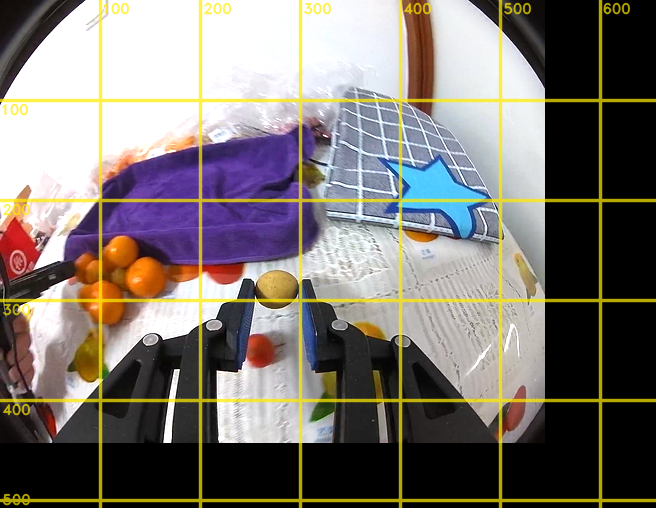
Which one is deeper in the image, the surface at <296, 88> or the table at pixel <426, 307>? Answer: The surface at <296, 88>.
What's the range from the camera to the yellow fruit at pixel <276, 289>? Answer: 11.1 cm.
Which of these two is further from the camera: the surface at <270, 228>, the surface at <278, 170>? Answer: The surface at <278, 170>.
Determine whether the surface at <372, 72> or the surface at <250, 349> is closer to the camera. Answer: The surface at <250, 349>.
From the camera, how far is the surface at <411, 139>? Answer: 25.8 cm.
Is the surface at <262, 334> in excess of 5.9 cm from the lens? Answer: Yep.
